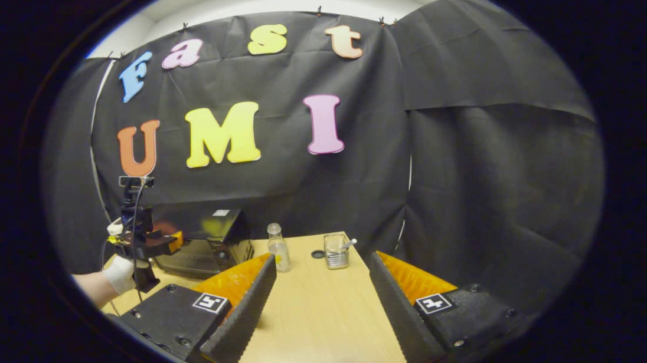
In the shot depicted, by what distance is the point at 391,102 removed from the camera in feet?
2.834

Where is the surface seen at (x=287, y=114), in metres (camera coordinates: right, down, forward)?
(-0.158, -0.342, 0.785)

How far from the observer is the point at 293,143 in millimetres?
805

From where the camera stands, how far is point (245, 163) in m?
0.775

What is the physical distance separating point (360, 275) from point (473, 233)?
48.5 cm

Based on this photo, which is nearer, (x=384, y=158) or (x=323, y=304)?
(x=323, y=304)

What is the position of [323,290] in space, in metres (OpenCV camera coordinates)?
(0.000, 0.341, 0.440)

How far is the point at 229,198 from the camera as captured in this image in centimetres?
77.5

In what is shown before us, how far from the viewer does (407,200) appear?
978 millimetres

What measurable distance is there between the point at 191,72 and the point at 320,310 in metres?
1.175

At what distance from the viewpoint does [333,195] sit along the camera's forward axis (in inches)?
34.91

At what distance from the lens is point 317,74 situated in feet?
2.537

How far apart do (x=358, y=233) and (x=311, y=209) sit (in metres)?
0.300

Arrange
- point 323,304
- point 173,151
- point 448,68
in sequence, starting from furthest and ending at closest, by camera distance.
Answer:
point 173,151, point 448,68, point 323,304

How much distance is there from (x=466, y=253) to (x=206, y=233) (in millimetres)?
939

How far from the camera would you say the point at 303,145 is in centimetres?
81.6

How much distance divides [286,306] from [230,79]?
1007 mm

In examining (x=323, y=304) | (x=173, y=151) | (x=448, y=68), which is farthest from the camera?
(x=173, y=151)

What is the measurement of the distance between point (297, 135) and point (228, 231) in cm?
53.7

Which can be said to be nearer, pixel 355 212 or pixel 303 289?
pixel 303 289

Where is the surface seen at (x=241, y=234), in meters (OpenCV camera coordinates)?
(-0.276, 0.201, 0.570)

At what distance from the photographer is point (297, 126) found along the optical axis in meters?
0.797

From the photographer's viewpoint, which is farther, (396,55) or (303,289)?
(396,55)
